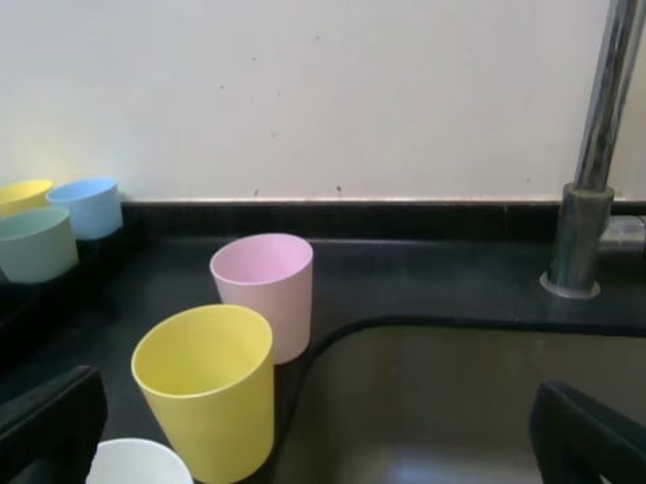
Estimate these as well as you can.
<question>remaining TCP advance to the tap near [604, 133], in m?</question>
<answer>0.268</answer>
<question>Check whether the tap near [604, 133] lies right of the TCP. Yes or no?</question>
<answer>Yes</answer>
